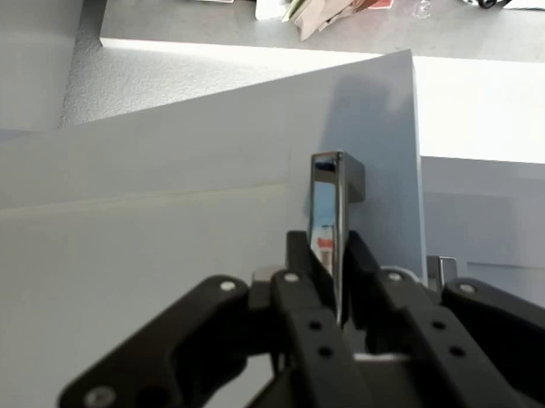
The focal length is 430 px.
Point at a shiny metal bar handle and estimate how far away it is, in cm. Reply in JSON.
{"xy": [338, 174], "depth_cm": 15.6}
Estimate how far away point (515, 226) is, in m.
0.35
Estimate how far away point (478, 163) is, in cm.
37.8
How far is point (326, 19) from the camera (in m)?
0.70
